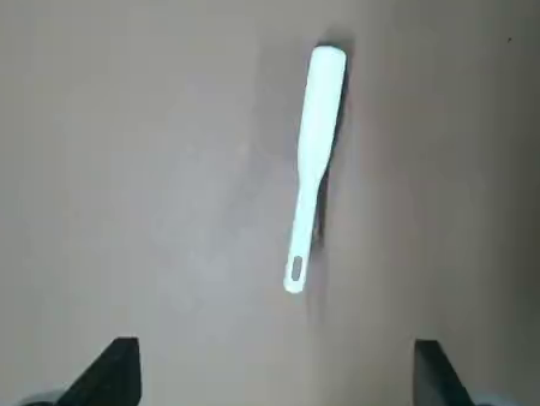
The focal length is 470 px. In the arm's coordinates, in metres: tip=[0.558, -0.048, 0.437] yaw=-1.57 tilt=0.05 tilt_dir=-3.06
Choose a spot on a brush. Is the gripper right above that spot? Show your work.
Brush: pixel (313, 162)
Going straight down, the gripper lands at: (301, 181)
Gap right in the image ~ 0.013 m
Gap up in the image ~ 0.022 m
Image right, in the arm's axes = (cos(yaw), sin(yaw)) = (cos(-1.57), sin(-1.57)) = (0.001, -1.000)
Image up, in the arm's axes = (-sin(yaw), cos(yaw)) = (1.000, 0.001)
Move = gap right * image right + gap up * image up = 0.013 * (0.001, -1.000) + 0.022 * (1.000, 0.001) = (0.022, -0.013) m
New position = tip + move = (0.558, -0.048) + (0.022, -0.013) = (0.580, -0.061) m
Distance to move = sqrt(0.022**2 + (-0.013)**2) = 0.026 m
Lined up (within 0.02 m)? 0.026 >= 0.02, so no
